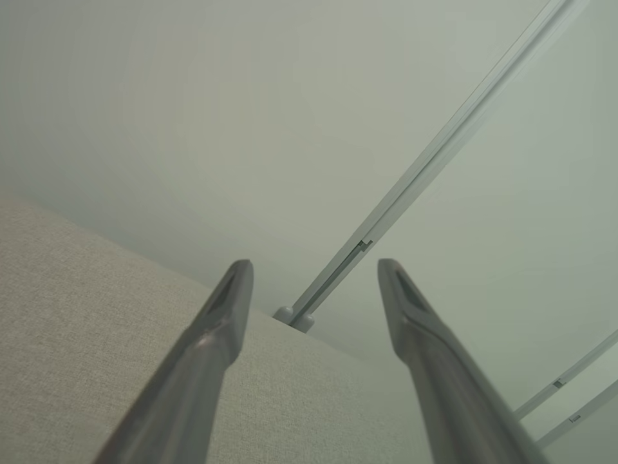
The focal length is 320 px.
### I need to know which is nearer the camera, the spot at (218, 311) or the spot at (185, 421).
spot at (185, 421)

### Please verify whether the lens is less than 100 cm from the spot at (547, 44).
Yep.

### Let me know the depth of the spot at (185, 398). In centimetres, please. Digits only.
6.5

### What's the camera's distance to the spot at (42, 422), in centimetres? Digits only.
20.0

